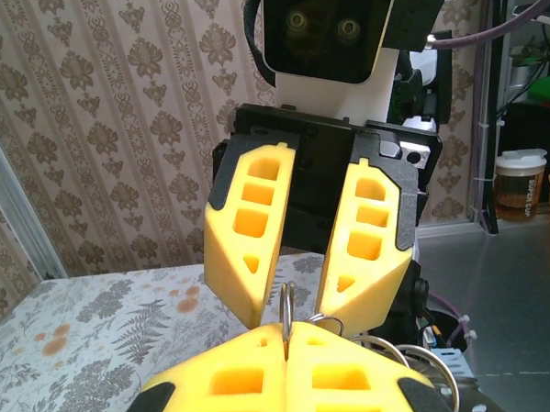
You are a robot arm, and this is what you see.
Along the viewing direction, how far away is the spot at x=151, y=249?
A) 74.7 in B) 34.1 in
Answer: B
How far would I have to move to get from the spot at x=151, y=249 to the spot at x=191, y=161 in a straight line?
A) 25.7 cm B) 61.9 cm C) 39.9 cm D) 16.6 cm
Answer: A
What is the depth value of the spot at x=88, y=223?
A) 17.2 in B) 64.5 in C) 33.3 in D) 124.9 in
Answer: C
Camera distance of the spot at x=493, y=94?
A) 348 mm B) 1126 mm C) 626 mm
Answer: C
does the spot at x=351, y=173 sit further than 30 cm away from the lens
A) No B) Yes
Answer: A
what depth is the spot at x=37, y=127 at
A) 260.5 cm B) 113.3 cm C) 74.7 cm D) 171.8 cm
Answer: C
